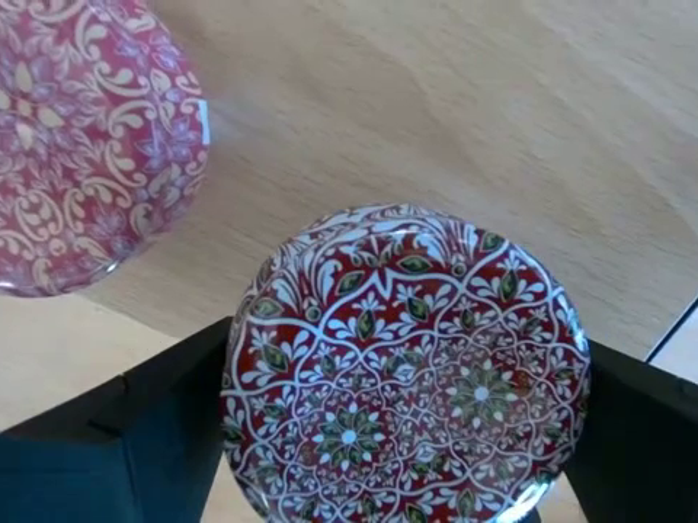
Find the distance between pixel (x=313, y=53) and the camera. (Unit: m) Depth: 0.106 m.
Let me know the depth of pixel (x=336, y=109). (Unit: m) Roughly 0.110 m.
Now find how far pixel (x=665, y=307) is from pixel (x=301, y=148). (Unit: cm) Estimated: 10.1 cm.
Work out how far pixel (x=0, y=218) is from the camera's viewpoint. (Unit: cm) That's 8.4 cm.
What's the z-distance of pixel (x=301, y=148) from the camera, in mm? 114 mm or so.
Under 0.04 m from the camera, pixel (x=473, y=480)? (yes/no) no
